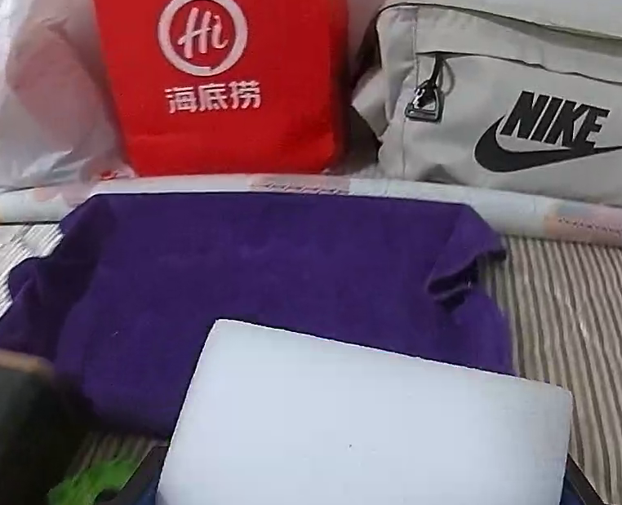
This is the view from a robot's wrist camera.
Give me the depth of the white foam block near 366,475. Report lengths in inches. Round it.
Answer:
3 in from the camera.
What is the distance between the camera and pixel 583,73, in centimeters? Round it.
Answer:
Pixel 583,73 sits about 37 cm away.
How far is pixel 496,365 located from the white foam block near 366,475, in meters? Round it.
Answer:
Best guess: 0.20 m.
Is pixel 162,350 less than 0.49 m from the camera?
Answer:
yes
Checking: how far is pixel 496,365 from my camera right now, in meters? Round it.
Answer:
Looks like 0.26 m.
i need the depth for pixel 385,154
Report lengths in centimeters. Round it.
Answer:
About 46 cm.
